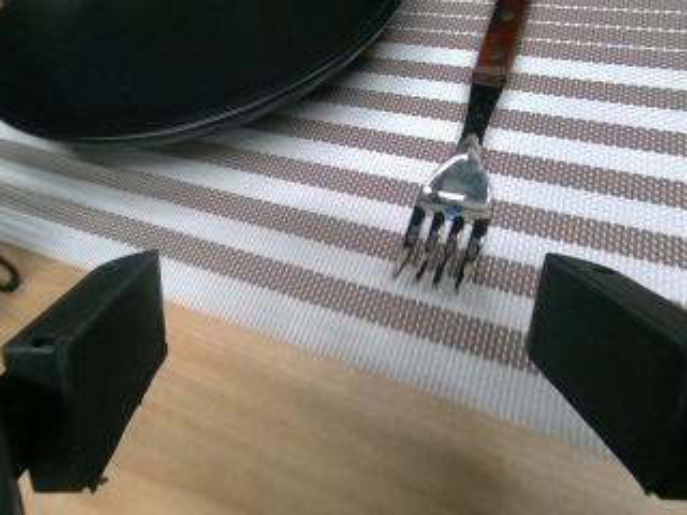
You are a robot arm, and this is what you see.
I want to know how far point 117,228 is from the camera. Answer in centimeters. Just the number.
17.5

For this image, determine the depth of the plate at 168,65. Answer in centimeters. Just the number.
21.5

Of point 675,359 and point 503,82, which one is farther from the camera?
point 503,82

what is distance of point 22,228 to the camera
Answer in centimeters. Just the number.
18.0

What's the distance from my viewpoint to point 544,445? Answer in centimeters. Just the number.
12.2

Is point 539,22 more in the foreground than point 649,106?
no

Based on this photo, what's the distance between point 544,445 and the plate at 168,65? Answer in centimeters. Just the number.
21.4

